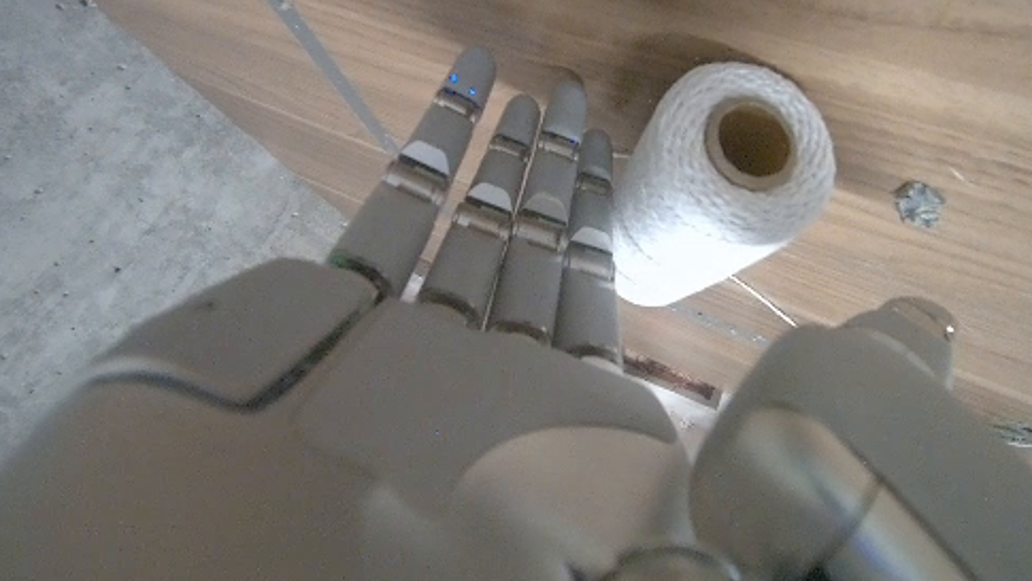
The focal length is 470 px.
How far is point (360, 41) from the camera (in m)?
0.212
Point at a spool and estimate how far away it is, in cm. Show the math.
Location: (724, 179)
Edges: (661, 99), (752, 262)
Apparent span = sqrt((752 - 661)^2 + (262 - 99)^2) = 187 px
Actual span: about 4.6 cm
Distance = focal length * actual span / apparent span = 470 * 4.6 / 187 = 11.6 cm
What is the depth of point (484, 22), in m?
0.165
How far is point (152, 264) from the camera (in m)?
0.428
